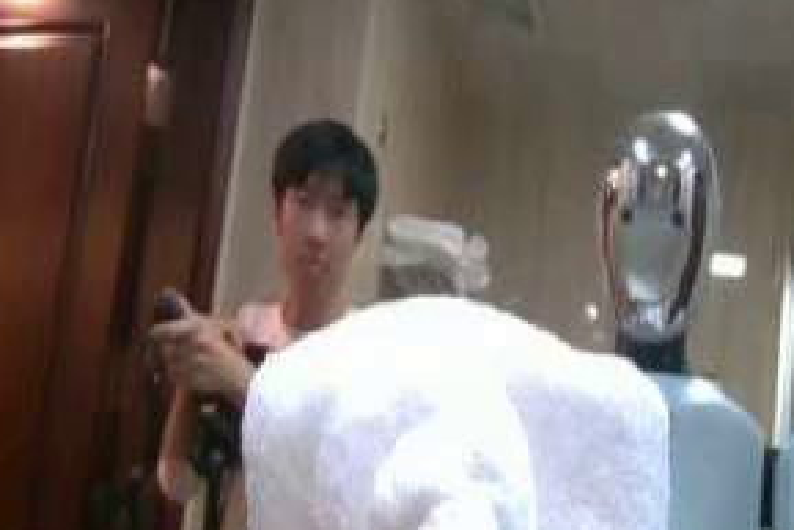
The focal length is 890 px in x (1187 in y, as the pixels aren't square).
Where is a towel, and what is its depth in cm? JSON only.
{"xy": [460, 479], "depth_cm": 18.7}
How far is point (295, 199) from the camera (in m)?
1.514
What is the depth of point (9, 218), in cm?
200.8
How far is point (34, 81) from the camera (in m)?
2.052
